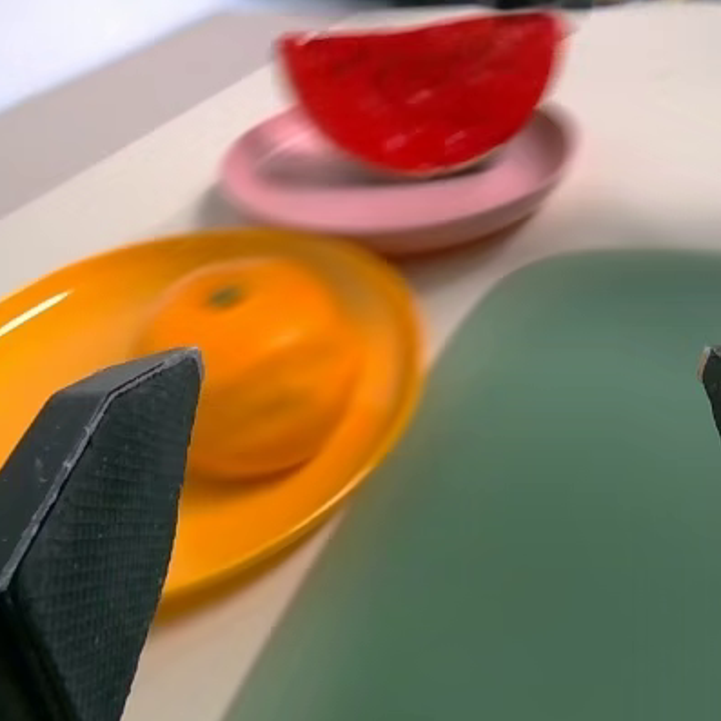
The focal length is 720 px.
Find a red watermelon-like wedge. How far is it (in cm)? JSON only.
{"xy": [425, 98], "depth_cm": 37.7}
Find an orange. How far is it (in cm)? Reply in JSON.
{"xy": [271, 333], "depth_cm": 23.2}
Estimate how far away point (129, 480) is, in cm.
7.7
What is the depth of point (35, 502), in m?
0.062
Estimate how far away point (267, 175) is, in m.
0.428
